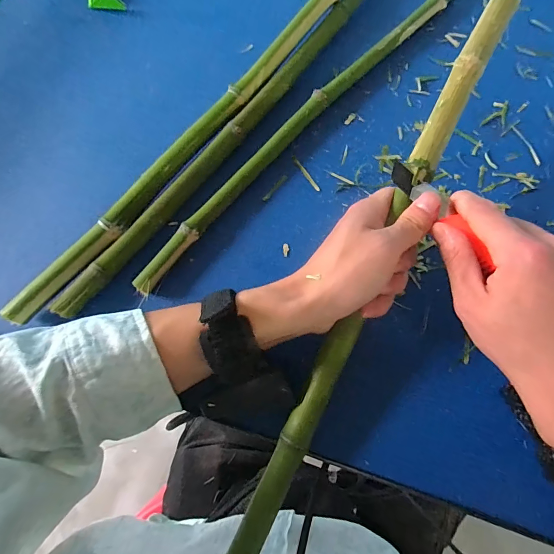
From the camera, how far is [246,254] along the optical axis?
0.331m

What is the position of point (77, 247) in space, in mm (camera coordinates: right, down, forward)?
(-169, -26, 313)

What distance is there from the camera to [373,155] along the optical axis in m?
0.346

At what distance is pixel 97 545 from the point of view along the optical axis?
32.8 centimetres

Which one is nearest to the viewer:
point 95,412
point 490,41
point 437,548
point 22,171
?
point 95,412

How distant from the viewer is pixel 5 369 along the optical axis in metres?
0.234

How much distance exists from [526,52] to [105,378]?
517 mm

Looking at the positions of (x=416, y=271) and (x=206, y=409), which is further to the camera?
(x=416, y=271)

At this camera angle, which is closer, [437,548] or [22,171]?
[22,171]

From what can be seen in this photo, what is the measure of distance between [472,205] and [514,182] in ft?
0.464

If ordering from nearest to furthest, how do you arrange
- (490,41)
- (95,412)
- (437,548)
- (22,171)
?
(95,412)
(490,41)
(22,171)
(437,548)

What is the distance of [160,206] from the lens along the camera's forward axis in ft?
1.085

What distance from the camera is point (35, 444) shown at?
227 mm

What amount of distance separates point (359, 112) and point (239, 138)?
129 millimetres

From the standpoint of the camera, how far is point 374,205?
10.40 inches

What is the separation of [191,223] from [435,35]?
0.341 m

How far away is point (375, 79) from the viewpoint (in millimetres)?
370

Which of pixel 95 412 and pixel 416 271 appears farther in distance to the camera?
pixel 416 271

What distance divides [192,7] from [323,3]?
155 mm

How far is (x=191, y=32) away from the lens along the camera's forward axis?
0.402 metres

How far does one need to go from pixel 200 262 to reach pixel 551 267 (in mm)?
267

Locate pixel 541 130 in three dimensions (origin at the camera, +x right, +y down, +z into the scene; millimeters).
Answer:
(276, -152, 345)

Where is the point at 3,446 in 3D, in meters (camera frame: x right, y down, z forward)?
(-0.159, 0.099, 0.218)
